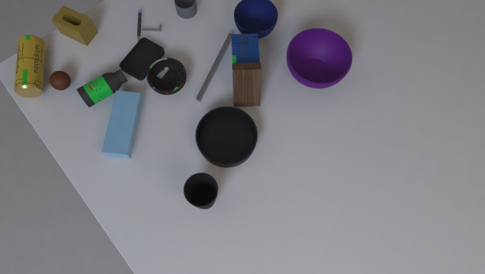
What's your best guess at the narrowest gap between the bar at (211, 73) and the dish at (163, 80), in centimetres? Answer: 3.6 centimeters
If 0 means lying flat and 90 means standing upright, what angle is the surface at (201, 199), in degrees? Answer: 0 degrees
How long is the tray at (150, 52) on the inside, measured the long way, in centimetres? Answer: 9.0 centimeters
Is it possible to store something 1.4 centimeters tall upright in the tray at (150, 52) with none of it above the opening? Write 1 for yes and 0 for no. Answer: 0
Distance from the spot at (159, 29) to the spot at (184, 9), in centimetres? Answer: 7.6 centimeters
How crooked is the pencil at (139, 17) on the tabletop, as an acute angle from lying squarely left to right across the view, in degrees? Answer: 87 degrees
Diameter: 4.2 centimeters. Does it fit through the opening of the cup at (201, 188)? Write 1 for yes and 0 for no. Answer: 1
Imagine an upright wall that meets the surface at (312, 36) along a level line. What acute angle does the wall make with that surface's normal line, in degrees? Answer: 73 degrees
